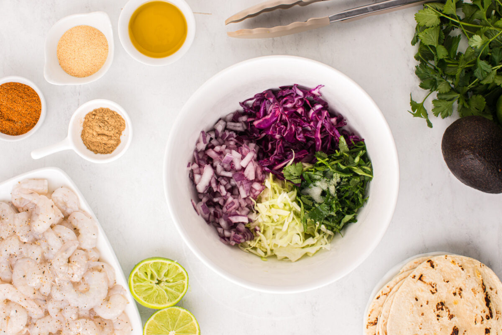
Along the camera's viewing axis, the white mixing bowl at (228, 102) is 0.408 meters out.
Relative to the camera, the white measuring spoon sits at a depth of 0.449 meters.
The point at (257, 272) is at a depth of 0.392 meters.
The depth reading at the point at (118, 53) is 0.461 meters.
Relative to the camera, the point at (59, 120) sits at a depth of 0.468 meters.
